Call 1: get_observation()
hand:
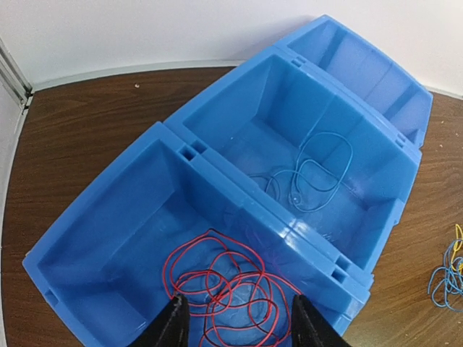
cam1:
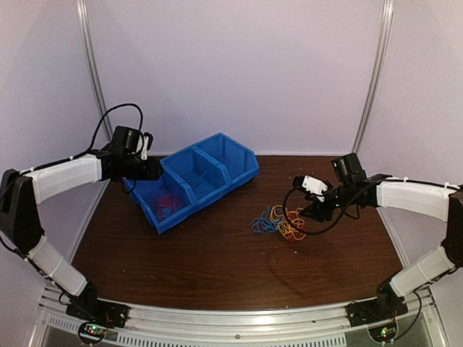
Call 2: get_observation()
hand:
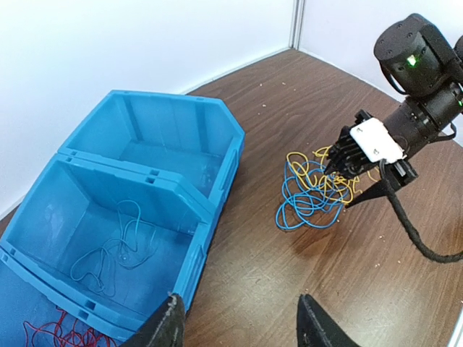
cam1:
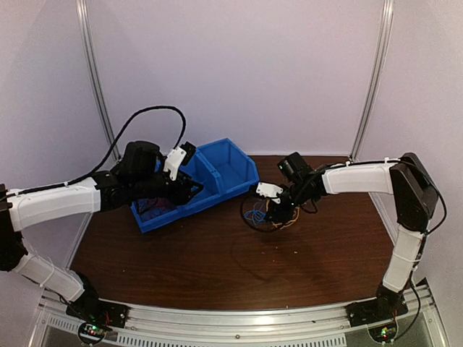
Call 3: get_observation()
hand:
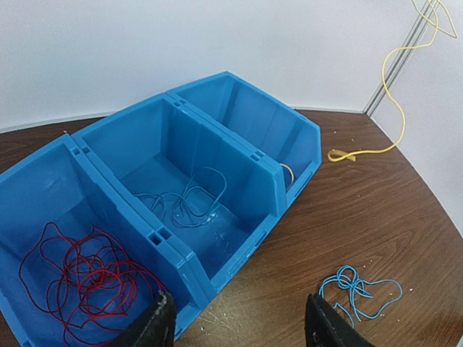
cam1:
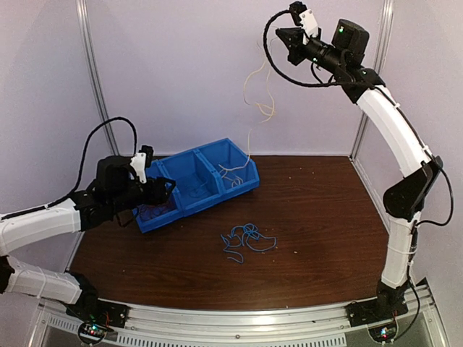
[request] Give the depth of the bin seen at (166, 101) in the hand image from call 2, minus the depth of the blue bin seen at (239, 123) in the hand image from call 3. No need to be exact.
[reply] -12 centimetres
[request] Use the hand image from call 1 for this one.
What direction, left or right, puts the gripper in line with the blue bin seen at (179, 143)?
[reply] left
